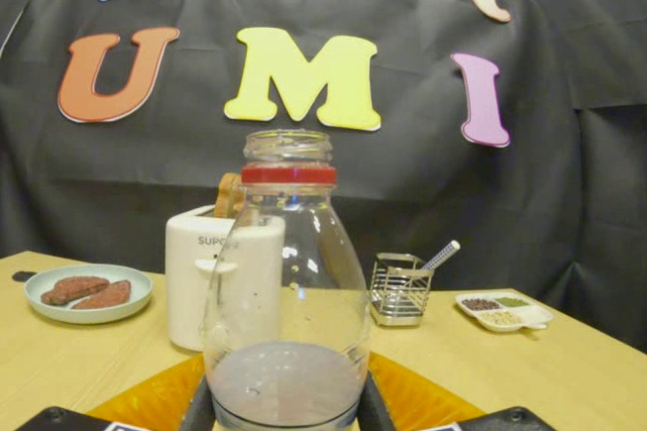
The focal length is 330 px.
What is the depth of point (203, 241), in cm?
30.4
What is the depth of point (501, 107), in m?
0.670
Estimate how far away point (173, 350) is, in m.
0.328
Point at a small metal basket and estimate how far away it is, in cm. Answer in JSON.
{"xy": [398, 279], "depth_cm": 44.4}
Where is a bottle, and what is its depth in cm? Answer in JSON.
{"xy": [288, 299], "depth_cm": 9.6}
